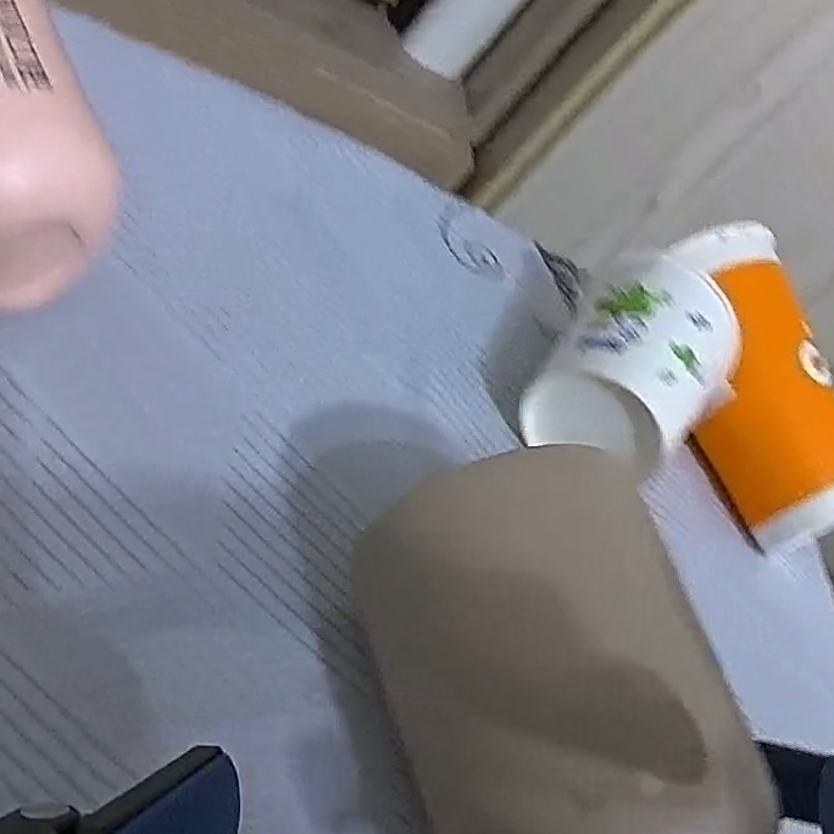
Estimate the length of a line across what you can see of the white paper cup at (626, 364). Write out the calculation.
Real size ≈ 5.9 cm
Opposite edges: (568, 330), (709, 413)
Apparent size = sqrt((709 - 568)^2 + (413 - 330)^2) = 164 px
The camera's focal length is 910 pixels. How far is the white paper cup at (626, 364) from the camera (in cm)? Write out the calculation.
Depth = focal length * real size / apparent size = 910 * 5.9 / 164 = 32.7 cm
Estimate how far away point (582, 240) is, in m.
0.694
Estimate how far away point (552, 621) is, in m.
0.185
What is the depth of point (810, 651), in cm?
39.2
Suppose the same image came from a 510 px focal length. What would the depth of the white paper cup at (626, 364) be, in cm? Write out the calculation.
Depth = focal length * real size / apparent size = 510 * 5.9 / 164 = 18.3 cm
